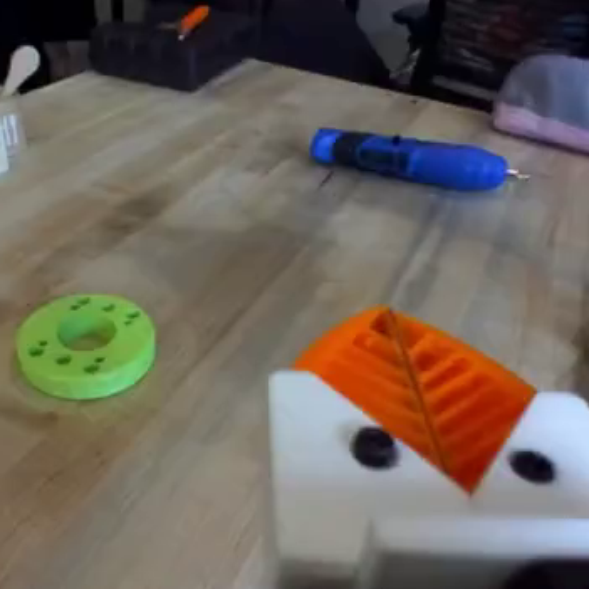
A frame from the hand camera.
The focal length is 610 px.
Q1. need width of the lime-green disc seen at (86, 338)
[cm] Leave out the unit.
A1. 8.7

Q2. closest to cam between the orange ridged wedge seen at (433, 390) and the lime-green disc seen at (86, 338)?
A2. orange ridged wedge

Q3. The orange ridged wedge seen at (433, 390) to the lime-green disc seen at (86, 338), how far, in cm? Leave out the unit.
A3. 32.3

